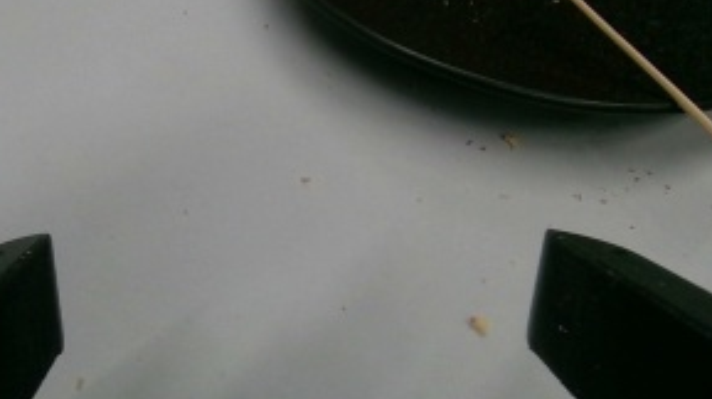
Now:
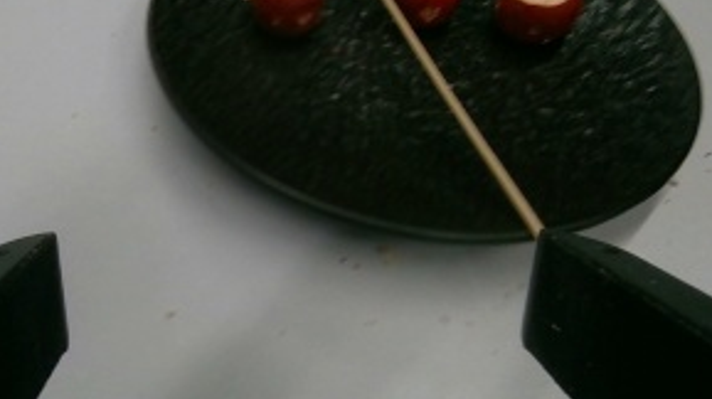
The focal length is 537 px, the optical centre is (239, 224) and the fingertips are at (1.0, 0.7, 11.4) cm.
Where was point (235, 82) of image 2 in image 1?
out of view
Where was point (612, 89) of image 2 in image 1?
out of view
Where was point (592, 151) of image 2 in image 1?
[711, 51]
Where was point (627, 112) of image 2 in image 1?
out of view
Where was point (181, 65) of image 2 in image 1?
out of view
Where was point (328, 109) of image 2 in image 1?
[442, 12]
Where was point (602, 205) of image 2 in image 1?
out of view
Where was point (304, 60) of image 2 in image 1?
out of view
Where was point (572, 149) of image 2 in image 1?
[690, 50]
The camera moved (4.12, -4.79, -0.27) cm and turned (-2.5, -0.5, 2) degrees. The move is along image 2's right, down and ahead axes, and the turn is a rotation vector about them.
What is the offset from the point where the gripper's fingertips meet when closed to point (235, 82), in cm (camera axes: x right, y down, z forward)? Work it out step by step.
Same point in image 1: out of view, so can't triangulate
Estimated depth ≈ 19.6 cm
Right of the camera = (x − centre x) × depth ÷ focal length = (235 − 239) × 19.6 ÷ 537 = -0.1 cm
Down from the camera = (y − centre y) × depth ÷ focal length = (82 − 224) × 19.6 ÷ 537 = -5.2 cm
Offset = (right, down, depth) − fingertips = (-0.1, -5.2, 19.6) − (1.0, 0.7, 11.4) = (-1.1, -5.9, 8.2) cm
Between the fingers? no
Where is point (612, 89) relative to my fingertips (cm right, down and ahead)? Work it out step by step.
Same point in image 1: out of view, so can't triangulate
Estimated depth ≈ 19.9 cm
Right of the camera ≈ 14.0 cm
Down from the camera ≈ -5.1 cm
Offset = (right, down, depth) − fingertips = (14.0, -5.1, 19.9) − (1.0, 0.7, 11.4) = (13.0, -5.8, 8.5) cm
Between the fingers? no
